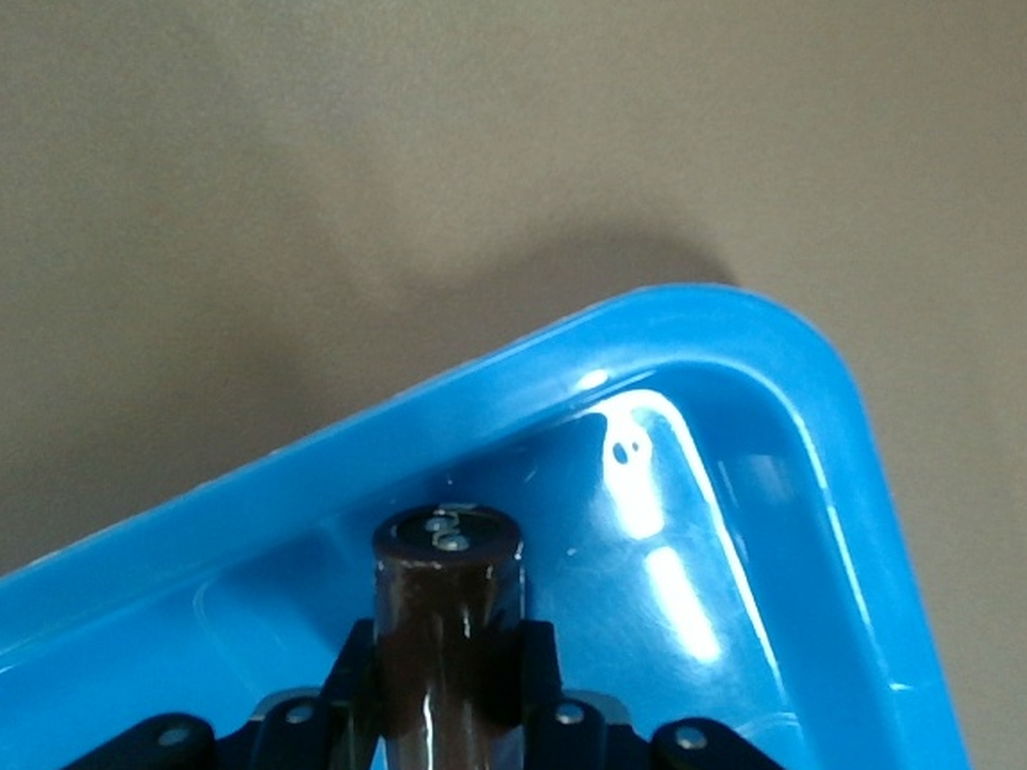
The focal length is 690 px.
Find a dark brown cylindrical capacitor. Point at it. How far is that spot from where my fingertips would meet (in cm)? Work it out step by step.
Where the fingertips would meet: at (451, 685), depth ≈ 16.4 cm
Dark brown cylindrical capacitor: at (447, 572), depth ≈ 12.3 cm
Ahead = object depth − fingertip depth = 12.3 − 16.4 = -4.1 cm
Right of the fingertips ≈ 0.2 cm
Down from the fingertips ≈ -3.6 cm
Total distance = √(ahead² + right² + down²) = √((-4.1)² + 0.2² + (-3.6)²) = 5.5 cm
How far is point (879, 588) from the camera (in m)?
0.13
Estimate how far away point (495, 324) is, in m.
0.15
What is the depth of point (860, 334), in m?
0.15
